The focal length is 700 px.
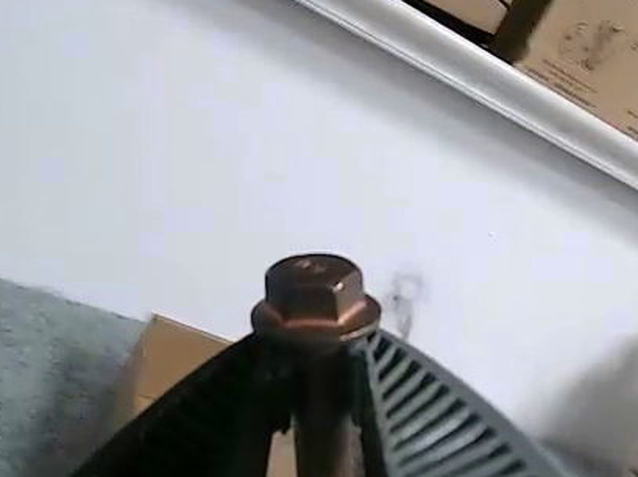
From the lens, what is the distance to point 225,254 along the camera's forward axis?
0.486 metres

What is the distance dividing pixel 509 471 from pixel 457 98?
1.377ft

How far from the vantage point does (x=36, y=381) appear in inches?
14.61

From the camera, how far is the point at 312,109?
46.3cm

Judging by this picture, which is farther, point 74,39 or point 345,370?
point 74,39

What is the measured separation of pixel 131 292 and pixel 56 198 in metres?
0.080

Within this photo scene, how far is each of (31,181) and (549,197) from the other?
14.48 inches

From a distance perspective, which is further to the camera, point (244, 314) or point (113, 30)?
point (244, 314)

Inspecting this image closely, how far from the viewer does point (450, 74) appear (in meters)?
0.458

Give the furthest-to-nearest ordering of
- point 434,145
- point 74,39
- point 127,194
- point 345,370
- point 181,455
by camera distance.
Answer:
point 434,145 > point 127,194 > point 74,39 > point 345,370 > point 181,455

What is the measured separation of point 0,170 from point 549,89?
35.7 cm

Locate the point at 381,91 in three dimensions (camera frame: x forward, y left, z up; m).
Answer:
(0.470, -0.042, 0.099)

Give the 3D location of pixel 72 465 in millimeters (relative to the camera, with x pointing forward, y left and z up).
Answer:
(327, 113, -104)

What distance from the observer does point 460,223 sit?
526mm

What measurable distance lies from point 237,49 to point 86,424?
23.4 cm

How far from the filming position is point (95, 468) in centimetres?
9.2

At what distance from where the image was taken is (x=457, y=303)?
0.553 metres

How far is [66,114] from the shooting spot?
0.426 m

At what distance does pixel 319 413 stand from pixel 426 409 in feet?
0.071

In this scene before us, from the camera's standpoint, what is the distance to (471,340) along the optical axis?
57.1 cm

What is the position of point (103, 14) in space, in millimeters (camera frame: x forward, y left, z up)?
(410, 124, 130)

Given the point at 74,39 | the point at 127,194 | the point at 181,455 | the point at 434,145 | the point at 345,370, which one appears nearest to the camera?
the point at 181,455
